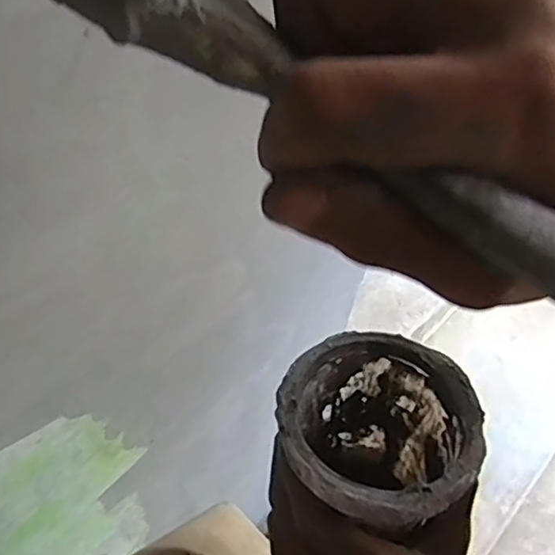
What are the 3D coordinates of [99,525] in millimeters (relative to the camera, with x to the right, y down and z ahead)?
(-178, 242, 603)

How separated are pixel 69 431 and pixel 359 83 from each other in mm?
411

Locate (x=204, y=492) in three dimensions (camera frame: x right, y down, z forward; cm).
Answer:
(-10.4, 29.6, 85.6)

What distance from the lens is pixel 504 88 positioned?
0.111m

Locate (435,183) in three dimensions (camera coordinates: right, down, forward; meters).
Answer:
(0.032, -0.020, 0.121)

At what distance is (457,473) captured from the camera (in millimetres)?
268

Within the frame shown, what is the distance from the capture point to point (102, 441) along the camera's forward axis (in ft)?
1.643

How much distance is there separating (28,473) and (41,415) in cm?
6.2

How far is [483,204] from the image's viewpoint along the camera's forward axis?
0.119m

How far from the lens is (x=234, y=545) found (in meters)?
0.395

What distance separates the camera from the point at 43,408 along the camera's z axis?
411mm

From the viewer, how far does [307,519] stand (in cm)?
28.6

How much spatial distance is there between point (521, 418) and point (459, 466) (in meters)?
1.179

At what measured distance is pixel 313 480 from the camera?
267 millimetres

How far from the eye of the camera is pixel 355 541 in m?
0.287
